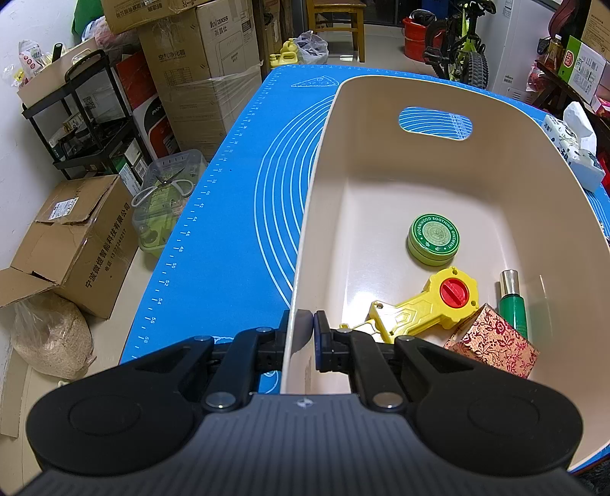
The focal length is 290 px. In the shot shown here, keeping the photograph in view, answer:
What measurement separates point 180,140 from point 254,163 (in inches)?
32.61

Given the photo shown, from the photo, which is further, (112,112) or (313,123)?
(112,112)

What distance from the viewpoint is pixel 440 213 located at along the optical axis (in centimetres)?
27.6

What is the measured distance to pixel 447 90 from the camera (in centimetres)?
21.9

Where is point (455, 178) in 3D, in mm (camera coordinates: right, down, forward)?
(170, -80, 285)

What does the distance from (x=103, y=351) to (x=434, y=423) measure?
0.896 meters

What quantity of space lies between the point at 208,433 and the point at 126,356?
22.4 cm

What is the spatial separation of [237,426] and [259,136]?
379mm

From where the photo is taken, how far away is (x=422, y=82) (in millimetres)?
219

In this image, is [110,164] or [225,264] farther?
[110,164]

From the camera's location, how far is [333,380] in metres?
0.182

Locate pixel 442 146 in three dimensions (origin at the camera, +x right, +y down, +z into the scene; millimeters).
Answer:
(145, -109, 265)

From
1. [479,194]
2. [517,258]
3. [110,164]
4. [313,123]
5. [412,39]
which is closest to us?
[517,258]

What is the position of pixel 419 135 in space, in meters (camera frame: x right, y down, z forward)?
(0.118, -0.118, 0.261)

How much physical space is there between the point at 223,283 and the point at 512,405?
9.30 inches

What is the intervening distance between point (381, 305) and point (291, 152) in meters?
0.231

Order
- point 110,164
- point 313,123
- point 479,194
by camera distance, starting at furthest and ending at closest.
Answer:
1. point 110,164
2. point 313,123
3. point 479,194

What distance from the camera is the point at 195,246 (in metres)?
0.272

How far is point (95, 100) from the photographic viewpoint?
0.697 metres

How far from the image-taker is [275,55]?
1.184 metres

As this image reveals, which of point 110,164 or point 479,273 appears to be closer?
point 479,273

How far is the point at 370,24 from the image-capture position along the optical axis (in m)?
2.225

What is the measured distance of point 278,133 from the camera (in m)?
0.372
